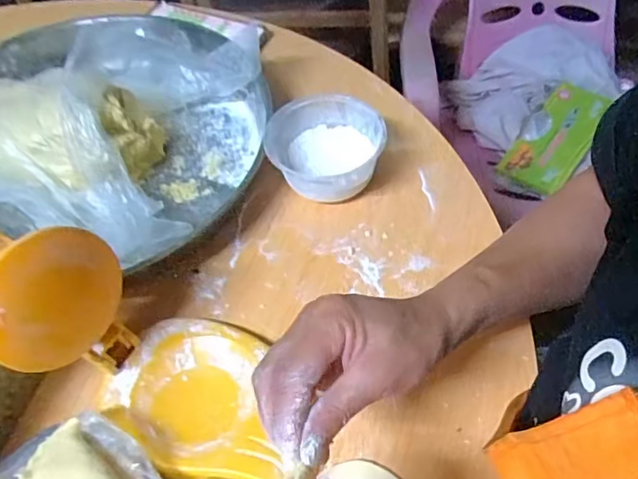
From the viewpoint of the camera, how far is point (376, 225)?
52.4 centimetres

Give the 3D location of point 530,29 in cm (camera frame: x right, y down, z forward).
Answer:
(47.3, -46.6, 118.0)

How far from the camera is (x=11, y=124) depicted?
1.781ft

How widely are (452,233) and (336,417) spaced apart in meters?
0.279

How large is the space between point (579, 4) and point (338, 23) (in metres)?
0.560

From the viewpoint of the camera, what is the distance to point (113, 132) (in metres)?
0.540

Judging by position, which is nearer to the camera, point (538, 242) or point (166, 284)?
point (538, 242)

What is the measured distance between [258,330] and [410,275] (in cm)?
14.3

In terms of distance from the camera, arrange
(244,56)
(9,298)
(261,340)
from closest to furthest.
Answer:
(9,298)
(261,340)
(244,56)

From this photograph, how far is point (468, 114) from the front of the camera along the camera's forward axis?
3.721ft

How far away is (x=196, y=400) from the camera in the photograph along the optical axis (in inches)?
17.02

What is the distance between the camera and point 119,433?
0.394 m

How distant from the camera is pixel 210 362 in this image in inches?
17.57

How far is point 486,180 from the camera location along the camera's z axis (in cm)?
105.5

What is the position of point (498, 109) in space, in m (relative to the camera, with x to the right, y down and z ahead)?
(0.381, -0.274, 1.120)

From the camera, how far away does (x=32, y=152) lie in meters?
0.535

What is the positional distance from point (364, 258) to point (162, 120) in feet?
0.947

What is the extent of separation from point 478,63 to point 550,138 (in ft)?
0.818

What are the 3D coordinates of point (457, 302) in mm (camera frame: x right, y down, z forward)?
(86, 39, 324)

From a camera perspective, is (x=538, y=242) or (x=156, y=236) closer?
(x=538, y=242)

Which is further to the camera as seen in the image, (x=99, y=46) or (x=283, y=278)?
(x=99, y=46)

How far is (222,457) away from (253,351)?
83 mm

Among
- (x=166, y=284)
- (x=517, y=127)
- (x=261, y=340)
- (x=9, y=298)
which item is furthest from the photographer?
(x=517, y=127)
